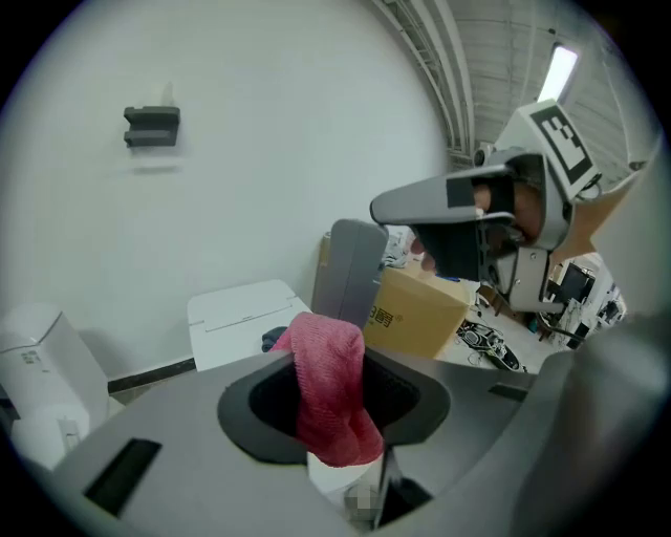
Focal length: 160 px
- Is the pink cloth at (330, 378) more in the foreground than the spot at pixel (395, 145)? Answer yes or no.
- Yes
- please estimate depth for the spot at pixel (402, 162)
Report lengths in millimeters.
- 1224 mm or so.
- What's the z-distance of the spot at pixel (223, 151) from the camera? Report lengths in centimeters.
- It's roughly 41.0 cm from the lens.
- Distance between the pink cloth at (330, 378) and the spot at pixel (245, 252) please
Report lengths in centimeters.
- It comes to 68.2 cm.
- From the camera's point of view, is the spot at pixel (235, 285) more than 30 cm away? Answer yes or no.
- Yes
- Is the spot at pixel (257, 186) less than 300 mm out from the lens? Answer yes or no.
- No
